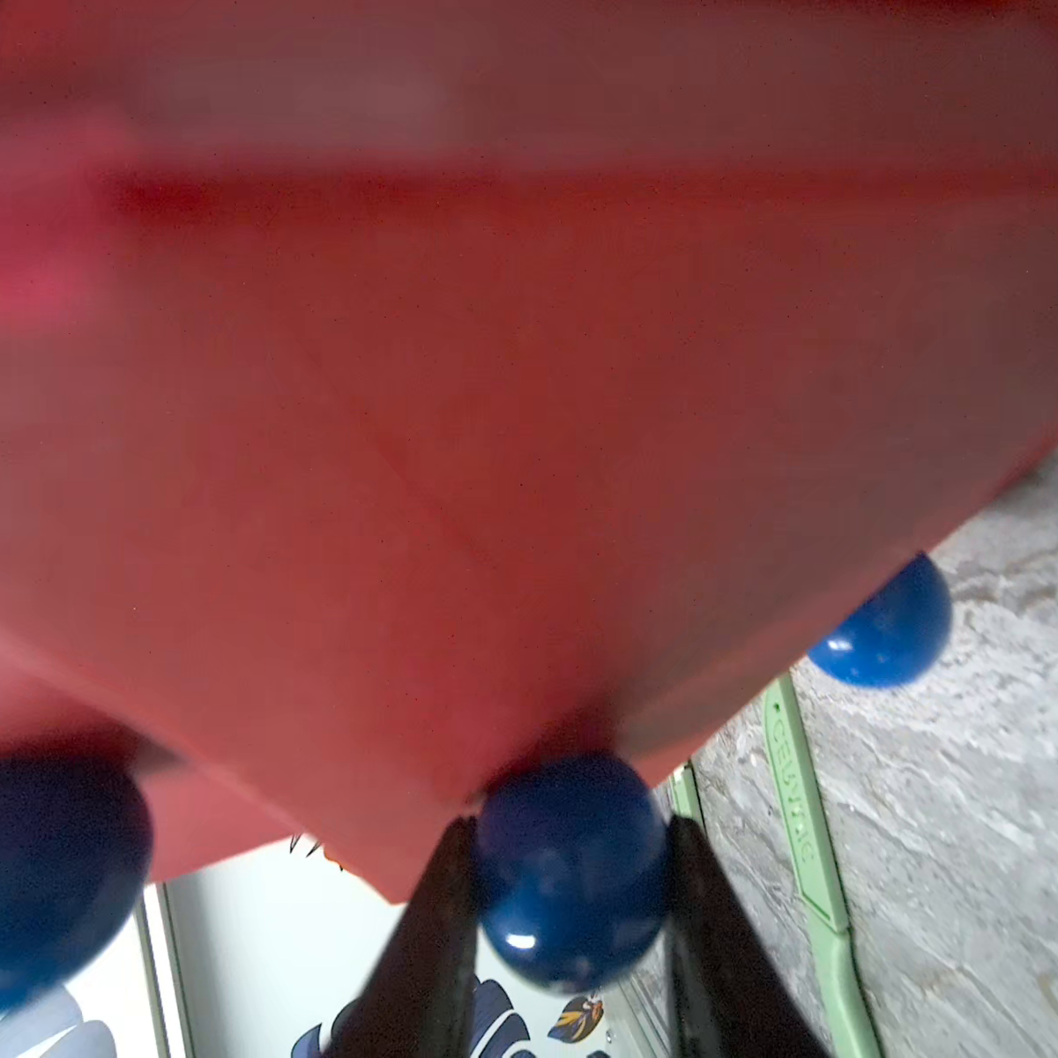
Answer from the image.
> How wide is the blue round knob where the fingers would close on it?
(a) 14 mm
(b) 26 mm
(b)
